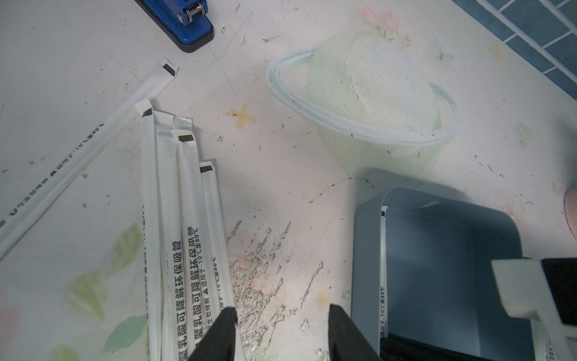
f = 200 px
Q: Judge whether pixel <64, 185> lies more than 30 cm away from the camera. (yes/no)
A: No.
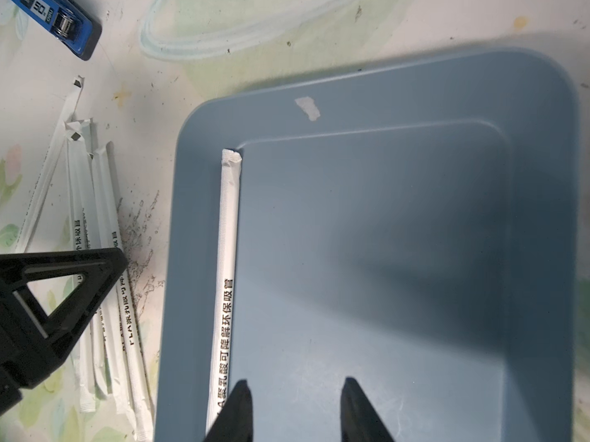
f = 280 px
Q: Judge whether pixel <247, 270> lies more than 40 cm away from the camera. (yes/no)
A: No.
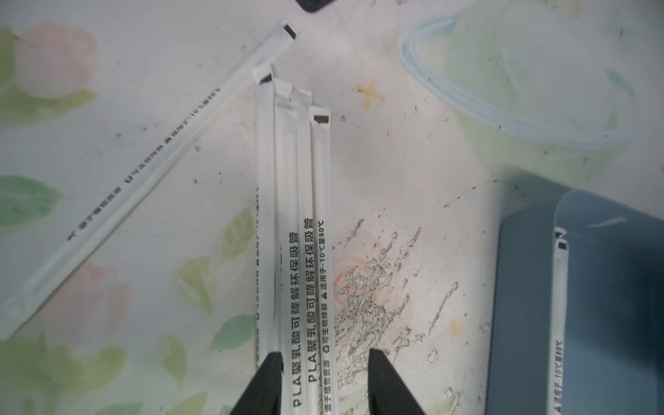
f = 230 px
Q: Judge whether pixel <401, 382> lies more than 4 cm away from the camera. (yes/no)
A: Yes.
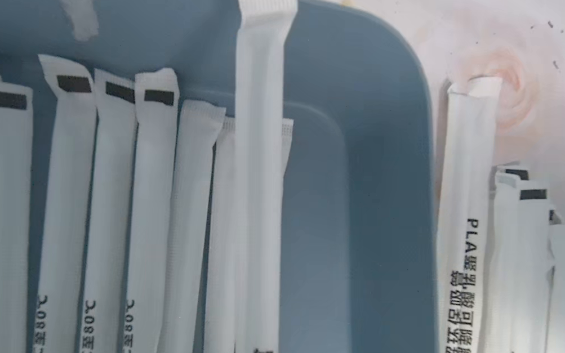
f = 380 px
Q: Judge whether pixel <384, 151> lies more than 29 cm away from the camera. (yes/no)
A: No.
